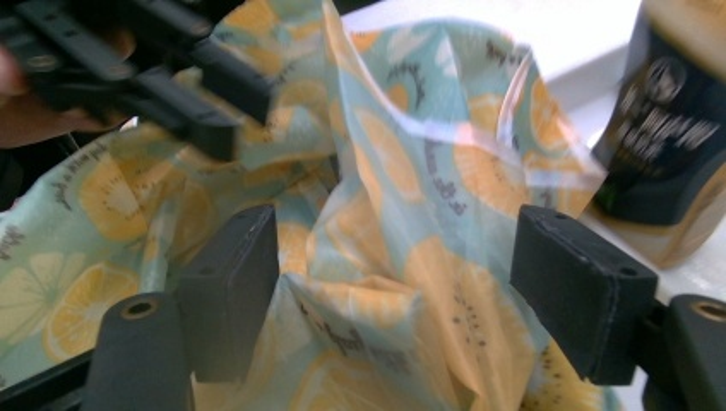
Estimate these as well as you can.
[INFO] point (295, 165) distance to camera: 233 millimetres.
[INFO] point (454, 141) distance to camera: 136 millimetres.
[INFO] point (488, 59) distance to camera: 163 millimetres.
